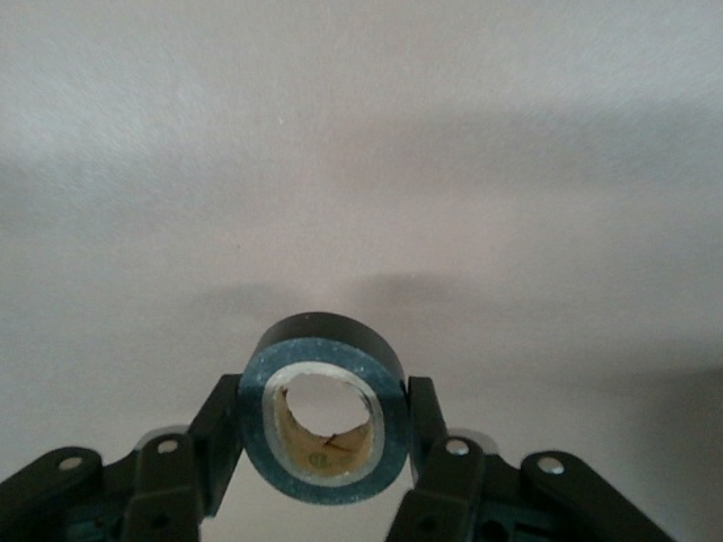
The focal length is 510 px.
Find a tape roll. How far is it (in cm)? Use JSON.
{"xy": [316, 469], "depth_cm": 14.8}
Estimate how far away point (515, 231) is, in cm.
20.0
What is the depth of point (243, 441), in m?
0.146
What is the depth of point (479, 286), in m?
0.205
